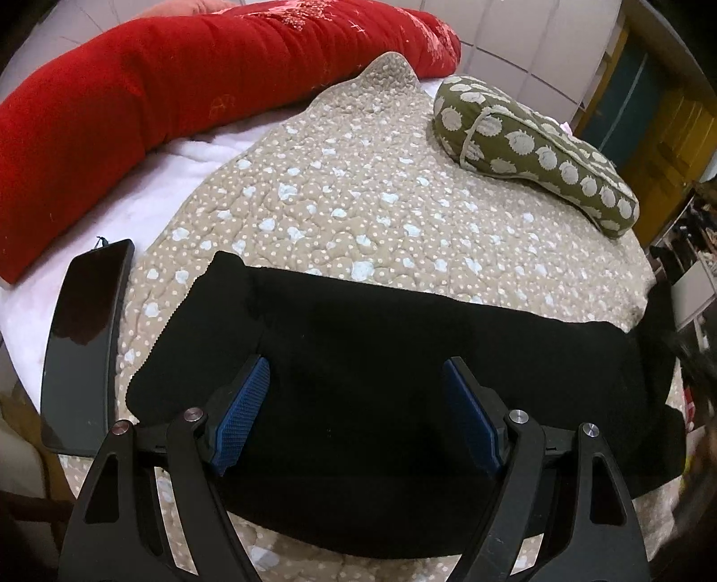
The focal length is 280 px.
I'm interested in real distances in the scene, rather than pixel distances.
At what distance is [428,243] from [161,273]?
8.07 inches

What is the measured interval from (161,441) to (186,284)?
0.406 ft

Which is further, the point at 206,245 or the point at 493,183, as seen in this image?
the point at 493,183

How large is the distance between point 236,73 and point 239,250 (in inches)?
8.78

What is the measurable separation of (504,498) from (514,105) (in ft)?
1.341

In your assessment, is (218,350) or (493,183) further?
(493,183)

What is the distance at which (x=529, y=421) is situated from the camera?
0.067m

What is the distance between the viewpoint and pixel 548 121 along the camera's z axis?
33.0cm

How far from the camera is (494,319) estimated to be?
0.174 m

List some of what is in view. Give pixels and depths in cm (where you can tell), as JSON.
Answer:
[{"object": "long red cushion", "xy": [135, 98]}, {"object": "black phone", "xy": [85, 344]}, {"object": "olive spotted pillow", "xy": [533, 147], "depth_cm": 26.5}, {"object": "beige dotted quilt", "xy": [349, 188], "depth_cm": 24.1}]

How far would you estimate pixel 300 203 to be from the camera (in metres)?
0.217

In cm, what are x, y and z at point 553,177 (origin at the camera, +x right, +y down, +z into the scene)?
(28.4, -16.5, 29.4)

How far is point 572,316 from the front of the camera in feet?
0.680

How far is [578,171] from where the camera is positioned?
27.7 cm

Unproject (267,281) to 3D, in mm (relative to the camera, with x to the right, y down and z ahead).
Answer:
(-47, -6, 145)

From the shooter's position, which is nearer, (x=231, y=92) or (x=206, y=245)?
(x=206, y=245)

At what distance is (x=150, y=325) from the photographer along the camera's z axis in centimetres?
13.6

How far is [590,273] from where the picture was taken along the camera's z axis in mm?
257
